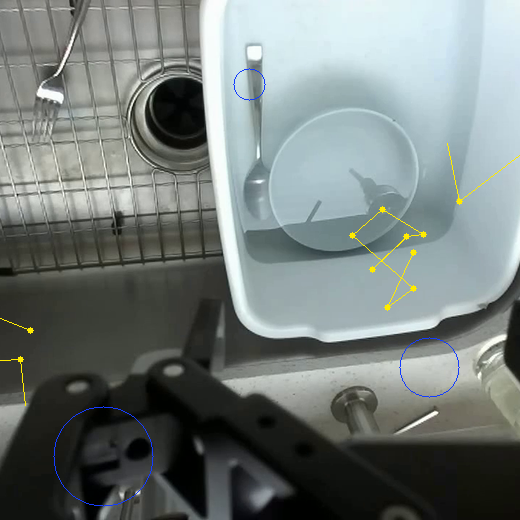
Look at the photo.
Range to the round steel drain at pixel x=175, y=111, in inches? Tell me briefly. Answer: Roughly 24.9 inches.
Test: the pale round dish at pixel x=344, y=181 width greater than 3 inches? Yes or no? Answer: yes
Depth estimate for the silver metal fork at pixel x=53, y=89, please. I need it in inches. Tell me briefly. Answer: Roughly 22.7 inches from the viewpoint.
